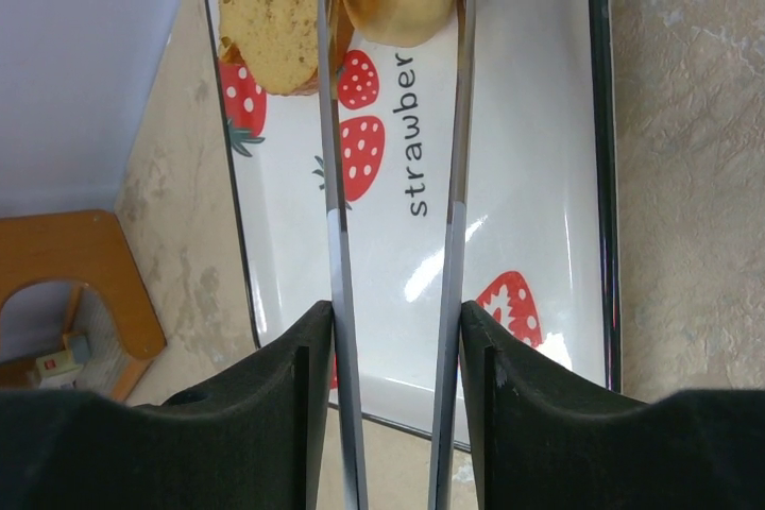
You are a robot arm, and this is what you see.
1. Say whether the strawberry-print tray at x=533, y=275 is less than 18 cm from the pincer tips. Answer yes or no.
yes
